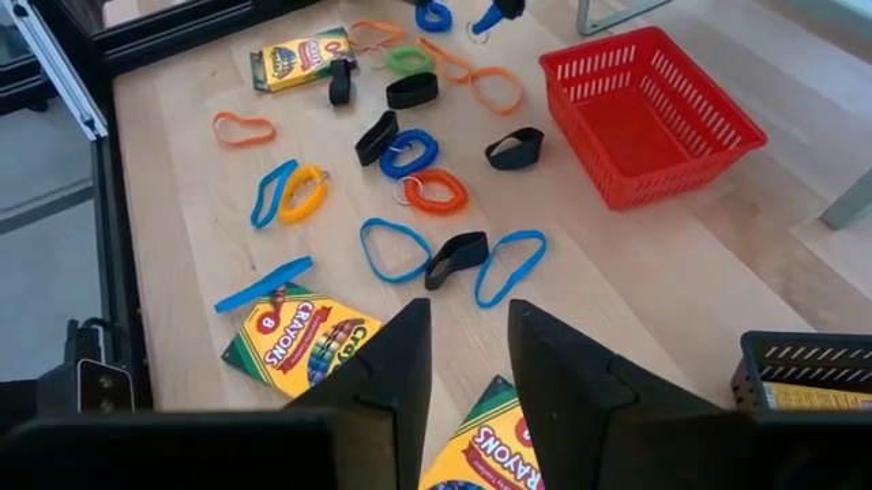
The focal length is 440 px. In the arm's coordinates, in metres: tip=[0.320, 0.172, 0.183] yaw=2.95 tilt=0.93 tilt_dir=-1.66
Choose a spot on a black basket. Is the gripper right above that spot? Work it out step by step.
Black basket: at (810, 360)
Going straight down, the gripper lands at: (493, 437)
Error right in the picture: about 0.180 m
Error up in the picture: about 0.034 m
Picture right, in the arm's axes = (cos(yaw), sin(yaw)) = (cos(2.95), sin(2.95)) = (-0.982, 0.190)
Picture up, in the arm's axes = (-sin(yaw), cos(yaw)) = (-0.190, -0.982)
Move = error right * picture right + error up * picture up = 0.180 * (-0.982, 0.190) + 0.034 * (-0.190, -0.982) = (-0.183, 0.001) m
Goal = tip + move = (0.320, 0.172) + (-0.183, 0.001) = (0.137, 0.173) m
Length of the move = sqrt((-0.183)^2 + 0.001^2) = 0.183 m
Lined up (within 0.02 m)? 0.183 >= 0.02, so no
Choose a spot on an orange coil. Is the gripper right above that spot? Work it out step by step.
Orange coil: at (433, 176)
Going straight down, the gripper lands at: (493, 437)
Error right in the picture: about -0.038 m
Error up in the picture: about 0.215 m
Picture right, in the arm's axes = (cos(yaw), sin(yaw)) = (cos(2.95), sin(2.95)) = (-0.982, 0.190)
Picture up, in the arm's axes = (-sin(yaw), cos(yaw)) = (-0.190, -0.982)
Move = error right * picture right + error up * picture up = -0.038 * (-0.982, 0.190) + 0.215 * (-0.190, -0.982) = (-0.004, -0.218) m
Goal = tip + move = (0.320, 0.172) + (-0.004, -0.218) = (0.316, -0.046) m
Length of the move = sqrt((-0.004)^2 + (-0.218)^2) = 0.218 m
Lined up (within 0.02 m)? 0.218 >= 0.02, so no
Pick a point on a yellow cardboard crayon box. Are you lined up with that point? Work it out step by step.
Yellow cardboard crayon box: at (304, 332)
Going straight down, the gripper lands at: (493, 437)
Error right in the picture: about -0.129 m
Error up in the picture: about 0.071 m
Picture right, in the arm's axes = (cos(yaw), sin(yaw)) = (cos(2.95), sin(2.95)) = (-0.982, 0.190)
Picture up, in the arm's axes = (-sin(yaw), cos(yaw)) = (-0.190, -0.982)
Move = error right * picture right + error up * picture up = -0.129 * (-0.982, 0.190) + 0.071 * (-0.190, -0.982) = (0.113, -0.094) m
Goal = tip + move = (0.320, 0.172) + (0.113, -0.094) = (0.433, 0.078) m
Length of the move = sqrt(0.113^2 + (-0.094)^2) = 0.147 m
Lined up (within 0.02 m)? 0.147 >= 0.02, so no
